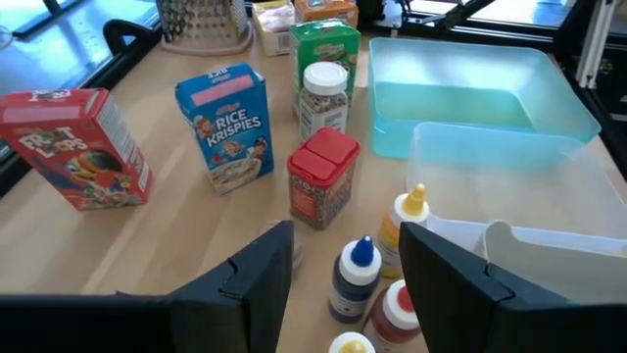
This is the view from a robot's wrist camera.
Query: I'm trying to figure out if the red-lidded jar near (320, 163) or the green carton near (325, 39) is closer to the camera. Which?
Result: the red-lidded jar
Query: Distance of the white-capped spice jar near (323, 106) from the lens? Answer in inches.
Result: ~13.4in
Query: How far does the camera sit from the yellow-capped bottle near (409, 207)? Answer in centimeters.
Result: ~23.4cm
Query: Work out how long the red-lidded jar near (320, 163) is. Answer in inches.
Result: ~3.9in
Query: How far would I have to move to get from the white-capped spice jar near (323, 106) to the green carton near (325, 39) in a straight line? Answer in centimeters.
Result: ~8.0cm
